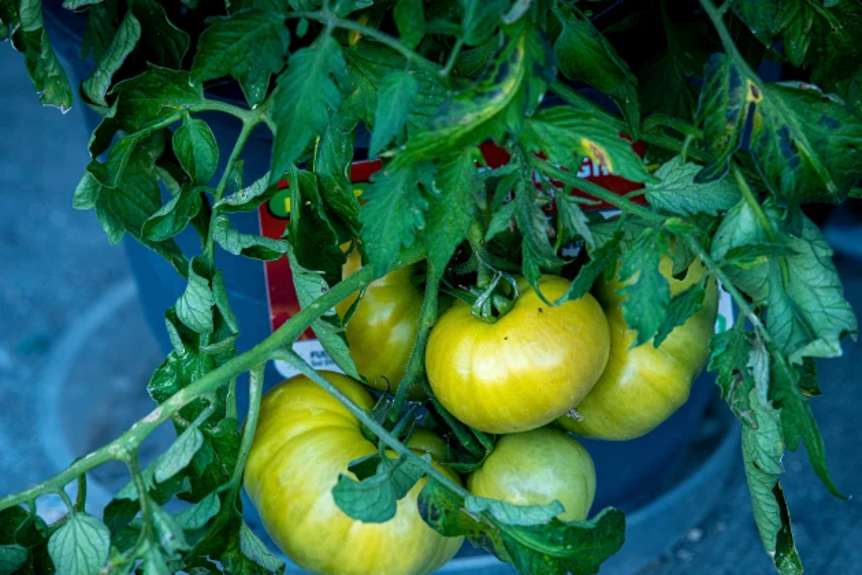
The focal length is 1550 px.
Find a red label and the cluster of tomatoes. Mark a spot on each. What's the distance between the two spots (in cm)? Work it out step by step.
Red label: pixel (359, 180), depth ≈ 68.2 cm
Cluster of tomatoes: pixel (479, 392), depth ≈ 57.8 cm
Offset across the image ≈ 10.3 cm
Depth offset = 68.2 - 57.8 = 10.4 cm
Distance = sqrt(offset across the image^2 + depth offset^2) = sqrt(10.3^2 + 10.4^2) = 14.6 cm
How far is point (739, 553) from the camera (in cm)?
87.9
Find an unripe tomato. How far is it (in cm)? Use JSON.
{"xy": [308, 485], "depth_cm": 59.5}
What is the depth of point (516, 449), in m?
0.616
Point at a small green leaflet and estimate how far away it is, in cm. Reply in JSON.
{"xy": [527, 542], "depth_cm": 55.7}
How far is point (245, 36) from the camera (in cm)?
53.1
